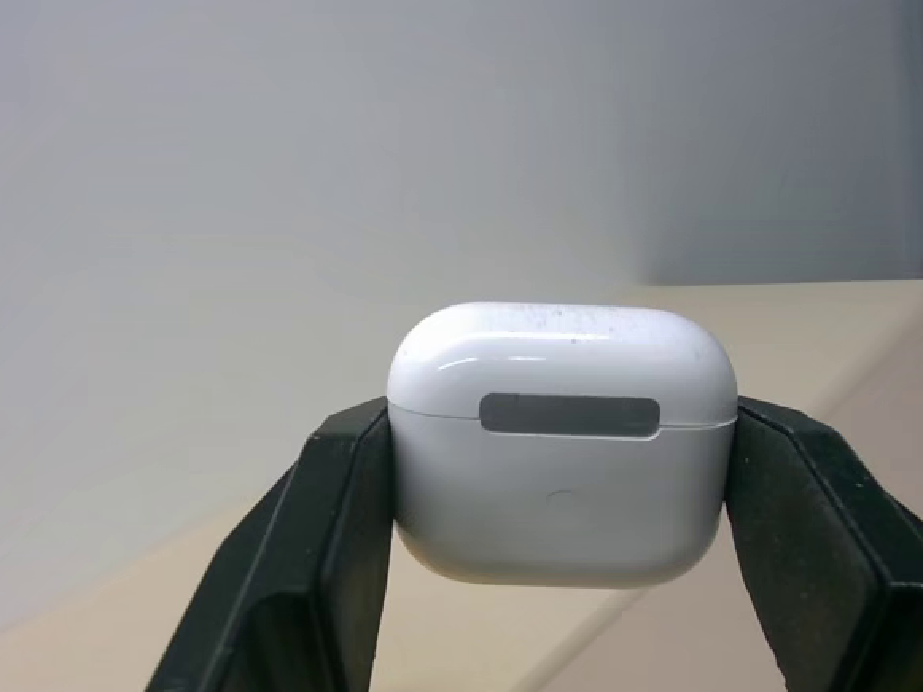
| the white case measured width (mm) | 47 |
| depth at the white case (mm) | 84 |
